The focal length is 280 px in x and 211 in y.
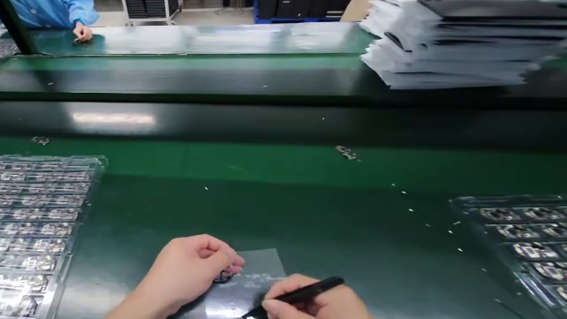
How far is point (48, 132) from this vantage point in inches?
19.28

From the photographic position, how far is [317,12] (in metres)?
3.285

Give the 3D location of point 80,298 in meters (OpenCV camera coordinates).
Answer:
(-0.238, 0.231, 0.293)

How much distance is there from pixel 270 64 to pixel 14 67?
907 millimetres

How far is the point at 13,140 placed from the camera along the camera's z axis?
44.5 centimetres

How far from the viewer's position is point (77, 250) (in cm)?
32.4

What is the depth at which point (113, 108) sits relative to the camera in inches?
24.05

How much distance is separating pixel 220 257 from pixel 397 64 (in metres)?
0.733

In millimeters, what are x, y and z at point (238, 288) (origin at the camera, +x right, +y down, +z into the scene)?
(-54, 211, 361)

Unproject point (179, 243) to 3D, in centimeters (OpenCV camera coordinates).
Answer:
(-11.4, 13.0, 31.1)

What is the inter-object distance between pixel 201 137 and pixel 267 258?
13.29 inches

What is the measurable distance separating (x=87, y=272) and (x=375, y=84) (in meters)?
0.915

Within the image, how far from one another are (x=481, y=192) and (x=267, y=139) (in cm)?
35.1

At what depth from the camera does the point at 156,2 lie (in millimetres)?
2651

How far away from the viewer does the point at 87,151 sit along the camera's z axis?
0.466 m

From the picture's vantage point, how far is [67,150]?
0.456 m

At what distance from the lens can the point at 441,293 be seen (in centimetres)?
42.7
